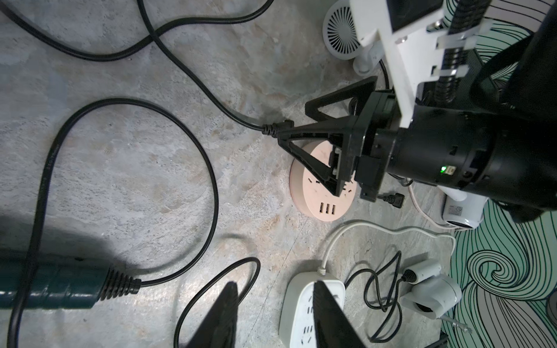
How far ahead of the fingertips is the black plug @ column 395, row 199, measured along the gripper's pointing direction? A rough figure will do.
Approximately 0.27 metres.
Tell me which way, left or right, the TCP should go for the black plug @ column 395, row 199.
Right.
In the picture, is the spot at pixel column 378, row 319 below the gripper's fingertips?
Yes.
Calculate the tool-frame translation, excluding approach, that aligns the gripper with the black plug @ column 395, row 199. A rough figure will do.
Right: 0.24 metres, then down: 0.12 metres.
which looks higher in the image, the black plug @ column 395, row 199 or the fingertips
The black plug @ column 395, row 199.
